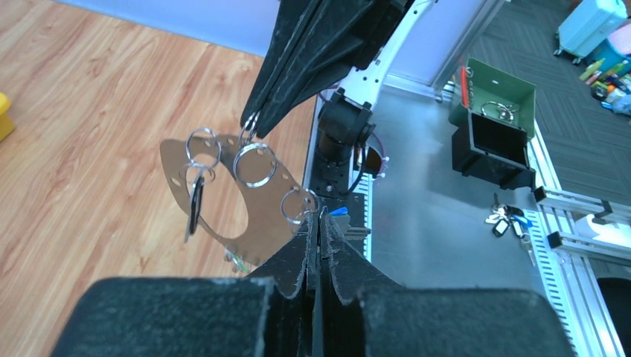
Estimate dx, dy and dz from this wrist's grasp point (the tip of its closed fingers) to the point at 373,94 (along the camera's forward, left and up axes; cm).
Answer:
(34.4, -8.1, 15.2)

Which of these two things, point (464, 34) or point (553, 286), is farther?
point (464, 34)

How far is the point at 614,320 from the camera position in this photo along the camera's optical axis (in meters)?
0.623

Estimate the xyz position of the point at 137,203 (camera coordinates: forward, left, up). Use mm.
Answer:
(492, 283, -34)

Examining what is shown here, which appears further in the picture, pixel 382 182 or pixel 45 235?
pixel 382 182

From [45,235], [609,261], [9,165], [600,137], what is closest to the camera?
[45,235]

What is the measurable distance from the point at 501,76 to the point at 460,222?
1.475 feet

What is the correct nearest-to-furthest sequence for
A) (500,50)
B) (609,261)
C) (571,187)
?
(609,261), (571,187), (500,50)

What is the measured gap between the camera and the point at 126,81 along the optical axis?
610 millimetres

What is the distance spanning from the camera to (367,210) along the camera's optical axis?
0.579 meters

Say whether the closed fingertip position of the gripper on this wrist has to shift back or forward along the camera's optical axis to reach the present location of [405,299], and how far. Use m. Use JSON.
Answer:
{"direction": "back", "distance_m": 0.116}

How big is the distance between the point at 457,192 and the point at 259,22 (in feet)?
1.908

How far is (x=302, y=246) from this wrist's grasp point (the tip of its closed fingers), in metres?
0.045

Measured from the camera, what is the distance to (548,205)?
69.3 centimetres

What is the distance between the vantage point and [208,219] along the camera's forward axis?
19.87 inches

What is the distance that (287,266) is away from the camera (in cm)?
8.7

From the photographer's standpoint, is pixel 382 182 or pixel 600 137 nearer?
pixel 382 182

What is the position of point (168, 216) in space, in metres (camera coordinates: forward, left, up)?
(0.493, 0.235, -0.053)

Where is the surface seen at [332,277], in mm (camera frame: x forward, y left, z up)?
(81, -3, -24)

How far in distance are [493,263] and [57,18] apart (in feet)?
3.228

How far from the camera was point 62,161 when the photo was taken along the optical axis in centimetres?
49.8

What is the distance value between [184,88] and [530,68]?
3046mm

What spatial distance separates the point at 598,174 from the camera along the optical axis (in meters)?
2.170

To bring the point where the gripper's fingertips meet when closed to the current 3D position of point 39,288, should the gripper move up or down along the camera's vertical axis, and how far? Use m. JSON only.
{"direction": "down", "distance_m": 0.118}

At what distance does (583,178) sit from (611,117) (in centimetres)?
95.4

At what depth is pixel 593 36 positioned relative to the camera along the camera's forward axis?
2813mm

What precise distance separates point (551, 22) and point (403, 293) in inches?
175.23
